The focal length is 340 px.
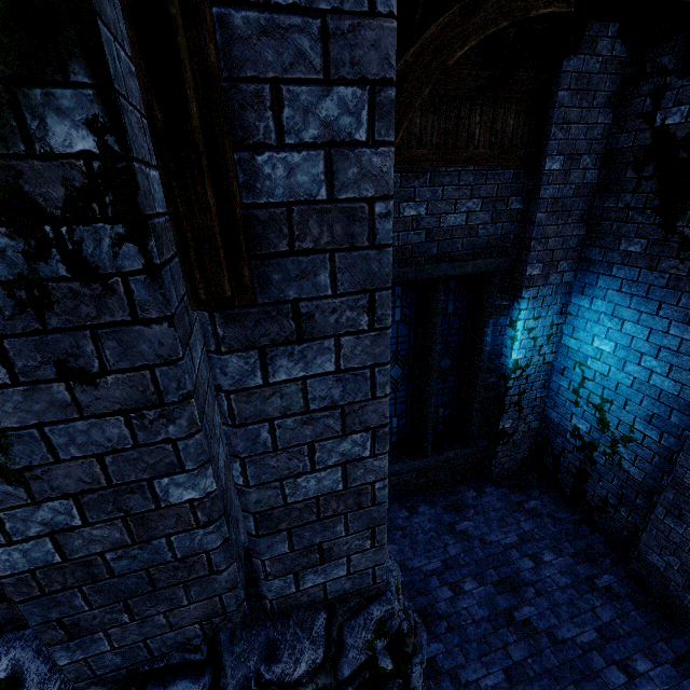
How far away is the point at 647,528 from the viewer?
16.5 feet

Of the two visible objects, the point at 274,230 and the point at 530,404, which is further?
the point at 530,404

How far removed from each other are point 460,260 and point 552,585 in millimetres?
5203

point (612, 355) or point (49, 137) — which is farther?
point (612, 355)

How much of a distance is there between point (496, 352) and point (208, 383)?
18.1ft

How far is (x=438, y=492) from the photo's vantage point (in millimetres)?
7020

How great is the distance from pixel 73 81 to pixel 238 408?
122 cm

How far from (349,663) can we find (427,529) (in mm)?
4461

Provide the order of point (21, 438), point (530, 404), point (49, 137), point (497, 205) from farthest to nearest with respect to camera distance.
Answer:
point (530, 404), point (497, 205), point (21, 438), point (49, 137)

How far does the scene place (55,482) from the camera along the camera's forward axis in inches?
56.7

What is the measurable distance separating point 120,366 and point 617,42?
21.8 ft

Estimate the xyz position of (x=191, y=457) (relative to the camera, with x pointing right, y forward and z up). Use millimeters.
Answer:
(-703, 1578, -515)

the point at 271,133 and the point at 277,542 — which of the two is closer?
the point at 271,133

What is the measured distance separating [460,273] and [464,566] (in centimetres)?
472

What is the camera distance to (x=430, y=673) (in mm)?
4406

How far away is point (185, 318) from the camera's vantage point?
1.62m

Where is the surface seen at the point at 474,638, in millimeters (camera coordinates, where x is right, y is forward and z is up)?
(1780, 4727, -4025)

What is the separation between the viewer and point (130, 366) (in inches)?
53.1

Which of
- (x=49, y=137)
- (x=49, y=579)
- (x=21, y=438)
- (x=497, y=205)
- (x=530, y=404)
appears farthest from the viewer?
(x=530, y=404)

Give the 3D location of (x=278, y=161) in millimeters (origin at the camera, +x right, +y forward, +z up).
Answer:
(-235, 1222, 651)

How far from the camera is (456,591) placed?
5.29 meters

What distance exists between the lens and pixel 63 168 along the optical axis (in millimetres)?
1064

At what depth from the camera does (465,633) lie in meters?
4.79
